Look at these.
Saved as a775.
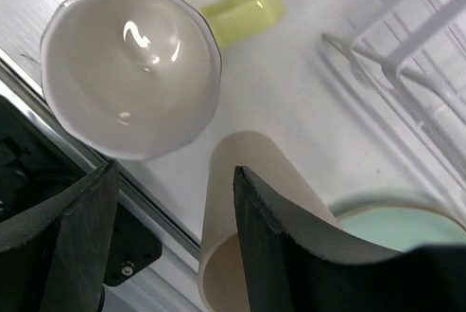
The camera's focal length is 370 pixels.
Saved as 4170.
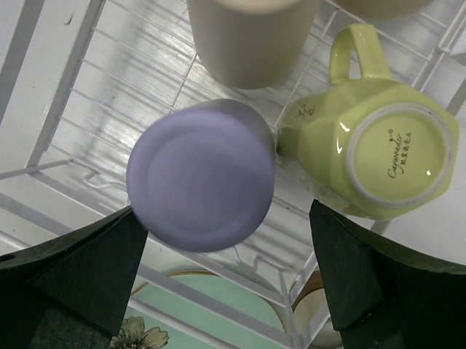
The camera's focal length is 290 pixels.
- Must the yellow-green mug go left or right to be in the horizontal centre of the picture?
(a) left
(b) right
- a
